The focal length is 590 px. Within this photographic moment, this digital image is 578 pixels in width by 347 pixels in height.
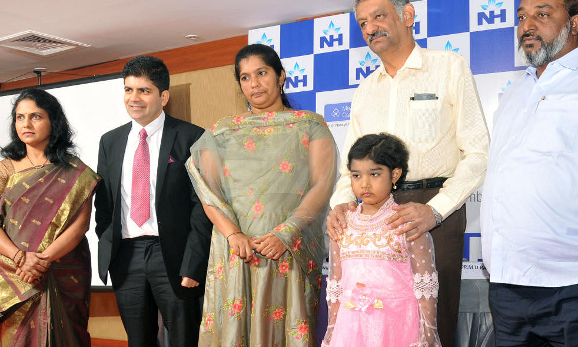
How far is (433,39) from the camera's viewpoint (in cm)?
429

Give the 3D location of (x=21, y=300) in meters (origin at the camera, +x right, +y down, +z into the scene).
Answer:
(-1.25, 0.60, 2.80)

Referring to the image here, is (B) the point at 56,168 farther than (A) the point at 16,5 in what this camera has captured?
No

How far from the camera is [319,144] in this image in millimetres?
2520

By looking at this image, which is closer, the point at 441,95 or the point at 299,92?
the point at 441,95

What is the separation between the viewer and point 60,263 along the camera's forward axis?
2927mm

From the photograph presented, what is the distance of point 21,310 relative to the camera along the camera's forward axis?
2848mm

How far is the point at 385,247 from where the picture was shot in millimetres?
2095

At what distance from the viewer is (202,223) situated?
2803 mm

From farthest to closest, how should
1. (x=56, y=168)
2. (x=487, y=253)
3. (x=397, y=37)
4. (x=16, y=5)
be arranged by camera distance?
(x=16, y=5), (x=56, y=168), (x=397, y=37), (x=487, y=253)

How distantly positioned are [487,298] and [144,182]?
1690 millimetres

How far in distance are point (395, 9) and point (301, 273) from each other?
109 cm

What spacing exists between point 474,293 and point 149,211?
155cm

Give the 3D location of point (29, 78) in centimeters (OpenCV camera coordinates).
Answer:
(-285, -104, 662)

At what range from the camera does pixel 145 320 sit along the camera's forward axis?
2870 millimetres

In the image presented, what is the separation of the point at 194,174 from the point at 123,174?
552 millimetres

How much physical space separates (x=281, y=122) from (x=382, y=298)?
2.93ft

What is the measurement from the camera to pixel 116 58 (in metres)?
6.01

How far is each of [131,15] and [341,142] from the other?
6.36 feet

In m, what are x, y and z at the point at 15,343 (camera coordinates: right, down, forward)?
(-1.30, 0.81, 2.84)

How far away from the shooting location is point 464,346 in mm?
2356

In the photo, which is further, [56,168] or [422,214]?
[56,168]

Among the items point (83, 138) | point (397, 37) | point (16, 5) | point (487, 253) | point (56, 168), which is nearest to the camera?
point (487, 253)
